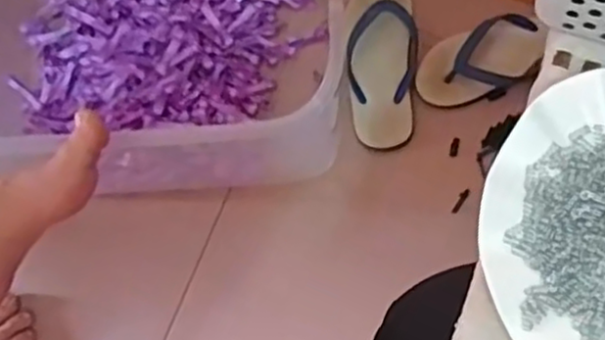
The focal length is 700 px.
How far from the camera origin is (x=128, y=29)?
0.974 metres

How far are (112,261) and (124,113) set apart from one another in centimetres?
18.6

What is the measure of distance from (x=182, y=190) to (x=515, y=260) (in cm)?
63.8

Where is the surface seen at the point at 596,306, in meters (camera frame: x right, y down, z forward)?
(0.154, 0.071, 0.341)

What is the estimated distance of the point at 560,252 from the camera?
351 mm

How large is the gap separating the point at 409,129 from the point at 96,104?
38.9 cm

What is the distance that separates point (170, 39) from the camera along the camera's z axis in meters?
0.948

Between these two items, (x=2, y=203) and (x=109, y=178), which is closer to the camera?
(x=2, y=203)

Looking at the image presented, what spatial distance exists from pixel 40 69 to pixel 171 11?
0.587ft

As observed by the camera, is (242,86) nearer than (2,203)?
No

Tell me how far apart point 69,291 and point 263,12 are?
0.438 metres

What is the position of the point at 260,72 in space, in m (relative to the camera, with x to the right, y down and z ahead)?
(-0.047, -0.124, 0.961)

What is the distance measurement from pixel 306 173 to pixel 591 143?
57.2 cm

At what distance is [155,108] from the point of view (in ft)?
3.057

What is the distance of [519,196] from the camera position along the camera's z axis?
35.9 centimetres

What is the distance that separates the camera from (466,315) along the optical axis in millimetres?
366

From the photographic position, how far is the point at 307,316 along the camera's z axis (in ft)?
2.985

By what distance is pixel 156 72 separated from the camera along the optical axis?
37.09 inches

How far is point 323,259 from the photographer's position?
0.918m

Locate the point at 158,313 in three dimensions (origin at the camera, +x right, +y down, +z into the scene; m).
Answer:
(-0.174, 0.181, 0.911)
